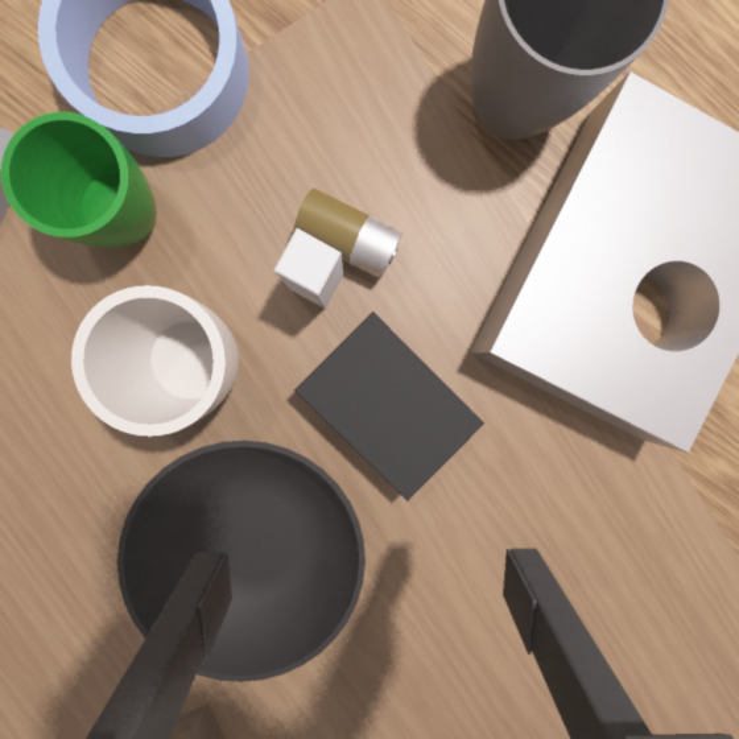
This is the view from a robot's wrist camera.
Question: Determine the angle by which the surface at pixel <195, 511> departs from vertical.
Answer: 59 deg

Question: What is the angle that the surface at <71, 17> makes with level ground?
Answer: 90 deg

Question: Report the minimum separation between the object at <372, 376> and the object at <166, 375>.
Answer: 1.1 in

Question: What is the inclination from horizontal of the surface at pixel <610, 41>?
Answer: 84 deg

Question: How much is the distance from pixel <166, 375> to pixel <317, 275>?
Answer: 4.2 in

